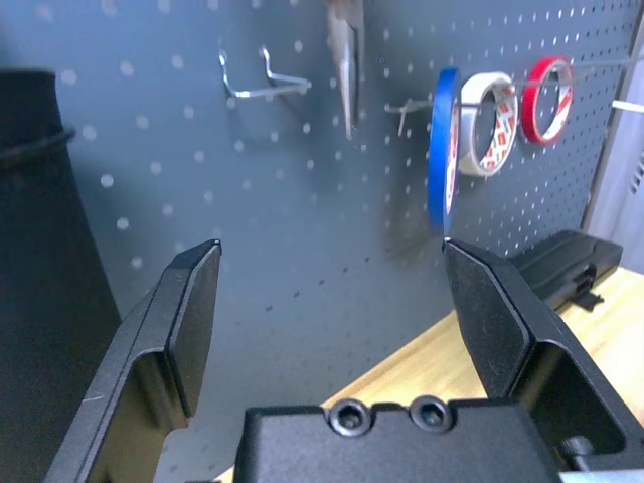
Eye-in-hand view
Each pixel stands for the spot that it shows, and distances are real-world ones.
Q: How far is pixel x=167, y=310 to pixel x=81, y=53? Tell me briefly.
A: My estimate is 5.6 in.
Q: How far is pixel x=560, y=344 to pixel x=442, y=61? Tell me briefly.
A: My estimate is 10.8 in.
Q: How far is pixel x=128, y=434 to pixel x=576, y=455? Tell me briefly.
A: My estimate is 3.0 in.
Q: Looking at this photo, what's the depth of pixel x=128, y=434? Tell me briefly.
A: Somewhere near 2.8 in.
Q: Now determine: pixel x=167, y=310 or pixel x=576, y=455, which is farther from the camera? Tell me briefly.
A: I'd go with pixel x=167, y=310.
Q: camera to pixel x=442, y=61 distance pls
Tell me briefly.
A: The camera is 11.8 in from pixel x=442, y=61.
